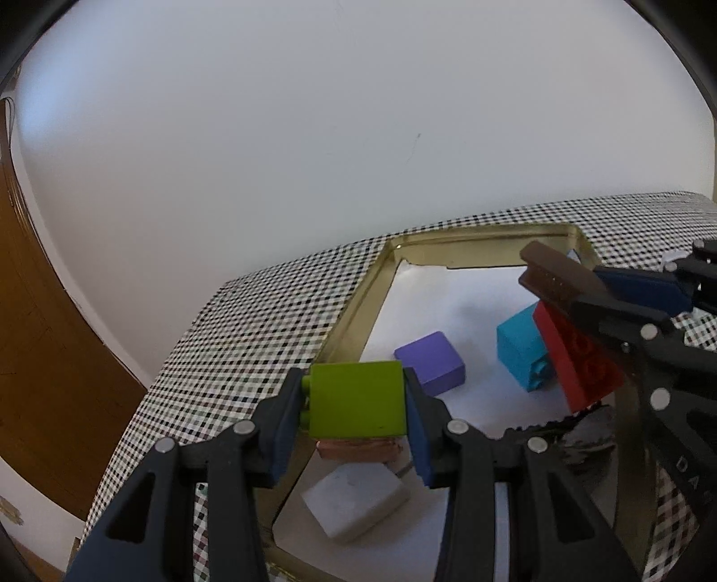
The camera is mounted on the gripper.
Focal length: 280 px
(1) depth from camera for the cyan block at pixel (522, 346)
Tell me briefly.
Solution: The estimated depth of the cyan block at pixel (522, 346) from the camera is 0.130 meters.
(2) What is the depth value of the white block at pixel (356, 503)? Tell me briefly.
Solution: Measured from the camera, the white block at pixel (356, 503) is 0.114 meters away.
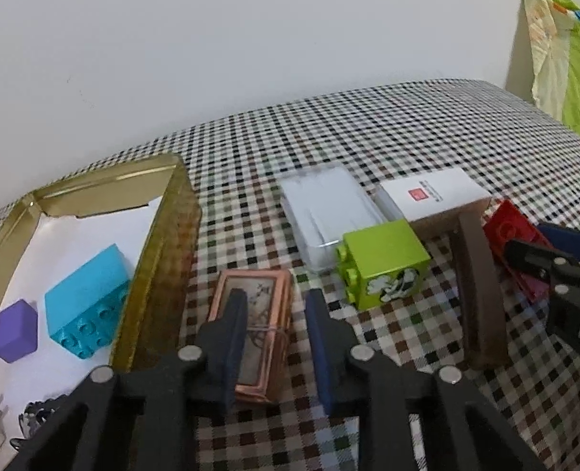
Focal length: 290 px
(3) depth from camera for the spot at (262, 453)
Tell me briefly.
Solution: The estimated depth of the spot at (262, 453) from the camera is 0.108 meters.
(4) What is the depth value of the green block at pixel (383, 263)? Tell me briefly.
Solution: Measured from the camera, the green block at pixel (383, 263) is 0.139 meters away.
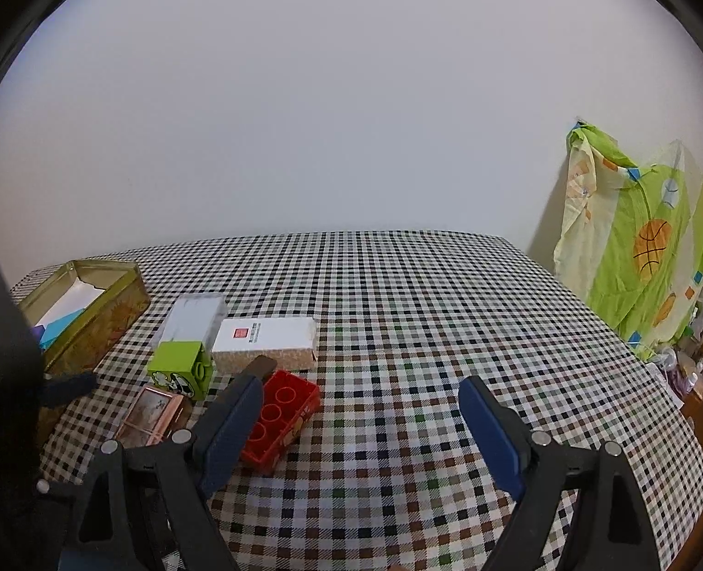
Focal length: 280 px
(5) depth from camera for the white box at pixel (265, 337)
Tell me briefly.
Solution: The estimated depth of the white box at pixel (265, 337) from the camera is 0.195 meters.
(6) What is the depth value of the spot at (535, 354)? Tell me briefly.
Solution: Measured from the camera, the spot at (535, 354) is 0.219 meters away.
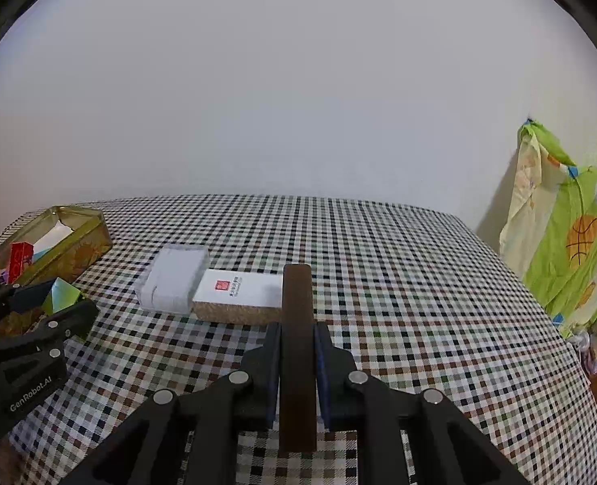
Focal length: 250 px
(7) depth from camera for the spot at (436, 254)
Tell me briefly.
Solution: The estimated depth of the spot at (436, 254) from the camera is 0.313 meters.
(8) What is the depth value of the dark brown bar at pixel (298, 350)? Tell me briefly.
Solution: Measured from the camera, the dark brown bar at pixel (298, 350) is 0.102 meters away.
